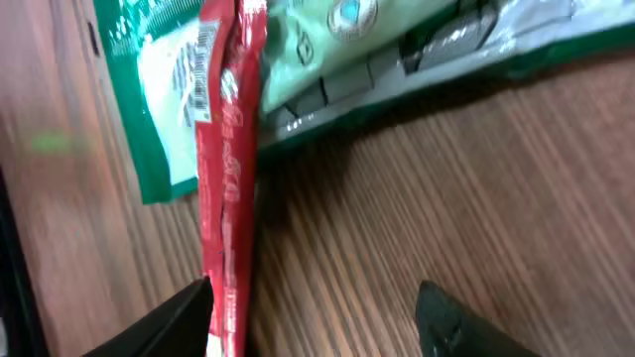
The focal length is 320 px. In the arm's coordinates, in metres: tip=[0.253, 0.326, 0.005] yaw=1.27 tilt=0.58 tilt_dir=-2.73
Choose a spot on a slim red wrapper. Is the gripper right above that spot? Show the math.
Slim red wrapper: pixel (225, 135)
Going straight down, the gripper lands at: (337, 276)
Offset right in the picture ≈ -0.028 m
Offset up in the picture ≈ 0.048 m
Picture right, in the arm's axes = (cos(yaw), sin(yaw)) = (cos(1.27), sin(1.27)) = (0.296, 0.955)
Picture up, in the arm's axes = (-sin(yaw), cos(yaw)) = (-0.955, 0.296)
Move = offset right × picture right + offset up × picture up = -0.028 × (0.296, 0.955) + 0.048 × (-0.955, 0.296) = (-0.054, -0.013) m
Target = tip + move = (0.253, 0.326) + (-0.054, -0.013) = (0.199, 0.313) m
Distance to move = √((-0.054)² + (-0.013)²) = 0.056 m
Lined up (within 0.02 m)? 0.056 ≥ 0.02, so no
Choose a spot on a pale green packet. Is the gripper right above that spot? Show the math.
Pale green packet: pixel (324, 31)
Going straight down, the gripper lands at: (337, 276)
Offset right in the picture ≈ 0.008 m (measured in the arm's xy plane; from this camera angle, the point appears left of the landing spot)
Offset up in the picture ≈ 0.072 m
Picture right, in the arm's axes = (cos(yaw), sin(yaw)) = (cos(1.27), sin(1.27)) = (0.296, 0.955)
Picture up, in the arm's axes = (-sin(yaw), cos(yaw)) = (-0.955, 0.296)
Move = offset right × picture right + offset up × picture up = 0.008 × (0.296, 0.955) + 0.072 × (-0.955, 0.296) = (-0.066, 0.029) m
Target = tip + move = (0.253, 0.326) + (-0.066, 0.029) = (0.187, 0.355) m
Distance to move = √((-0.066)² + 0.029²) = 0.072 m
Lined up (within 0.02 m)? 0.072 ≥ 0.02, so no
